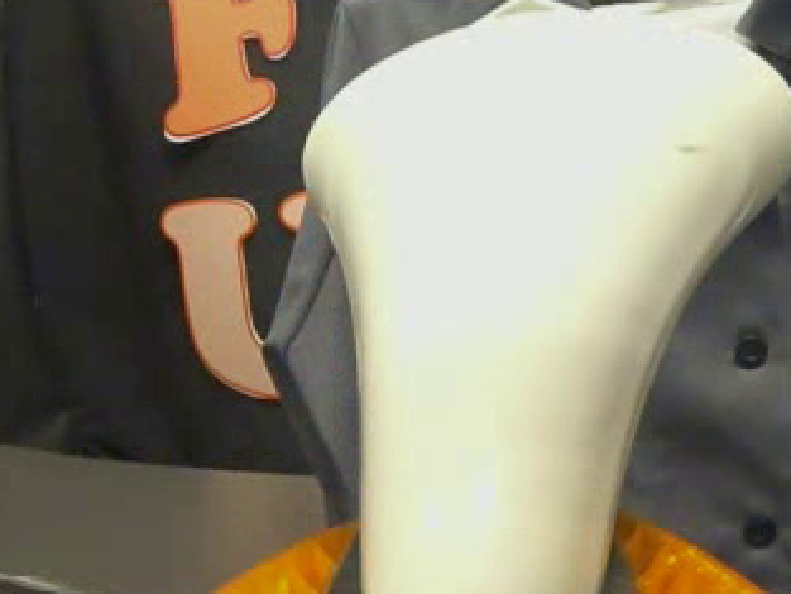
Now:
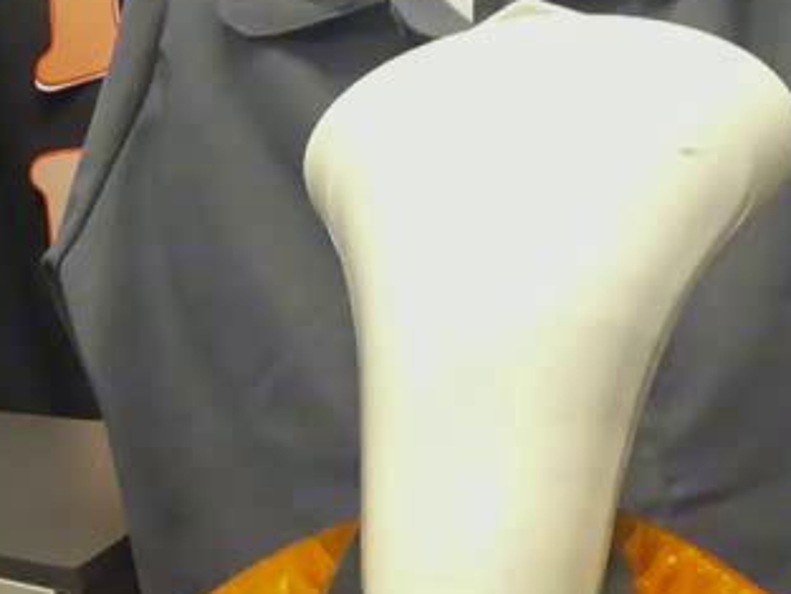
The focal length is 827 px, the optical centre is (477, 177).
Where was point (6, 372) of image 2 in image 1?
[132, 415]
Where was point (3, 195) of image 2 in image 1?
[131, 245]
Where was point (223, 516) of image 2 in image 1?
hidden
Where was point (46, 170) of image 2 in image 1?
[180, 220]
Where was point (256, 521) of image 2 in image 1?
hidden
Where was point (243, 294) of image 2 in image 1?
hidden
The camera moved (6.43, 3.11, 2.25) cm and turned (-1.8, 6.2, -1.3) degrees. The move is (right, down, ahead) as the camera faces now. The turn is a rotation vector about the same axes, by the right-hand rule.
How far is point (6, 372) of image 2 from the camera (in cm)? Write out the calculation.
Match in image 1: (132, 415)
Lens distortion: too large to triangulate
Depth ≈ 108.2 cm
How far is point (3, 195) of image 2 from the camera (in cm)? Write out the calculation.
Match in image 1: (131, 245)
Lens distortion: too large to triangulate
Depth ≈ 110.2 cm
